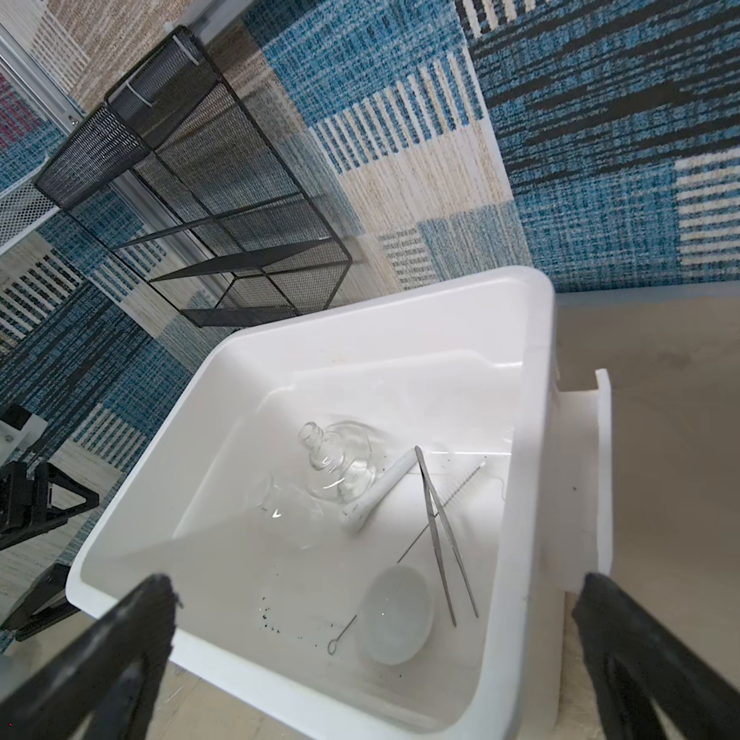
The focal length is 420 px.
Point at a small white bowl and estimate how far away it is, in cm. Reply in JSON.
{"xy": [398, 602], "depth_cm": 33.8}
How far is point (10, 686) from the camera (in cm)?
50.8
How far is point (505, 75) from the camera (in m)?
0.37
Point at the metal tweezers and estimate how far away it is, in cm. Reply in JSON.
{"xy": [435, 507], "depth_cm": 37.7}
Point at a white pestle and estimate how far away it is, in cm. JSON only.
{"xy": [361, 507], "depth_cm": 40.5}
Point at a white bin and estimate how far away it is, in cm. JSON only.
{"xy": [430, 363], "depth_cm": 33.9}
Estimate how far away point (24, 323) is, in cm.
65.3
